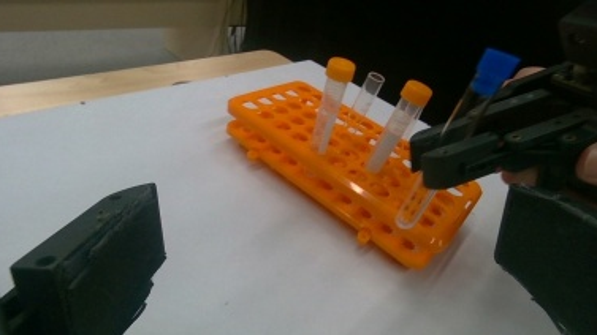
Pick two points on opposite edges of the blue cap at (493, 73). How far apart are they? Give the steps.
True size ≈ 1.5 cm
Edge pixels: (479, 65), (505, 80)
Size in pixels = √((505 − 479)² + (80 − 65)²) = 30 px
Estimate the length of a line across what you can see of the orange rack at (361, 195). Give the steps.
True size ≈ 24.3 cm
Edge pixels: (230, 99), (455, 234)
Size in pixels = √((455 − 230)² + (234 − 99)²) = 262 px
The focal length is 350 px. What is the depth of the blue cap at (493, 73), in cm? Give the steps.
Depth = focal length × true size / size in pixels = 350 × 1.5 / 30 = 17.5 cm
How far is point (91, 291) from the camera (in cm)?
6.4
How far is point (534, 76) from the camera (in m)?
0.22
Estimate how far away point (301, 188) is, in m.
0.32
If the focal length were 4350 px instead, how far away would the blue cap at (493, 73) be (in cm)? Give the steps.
Depth = focal length × true size / size in pixels = 4350 × 1.5 / 30 = 217.5 cm
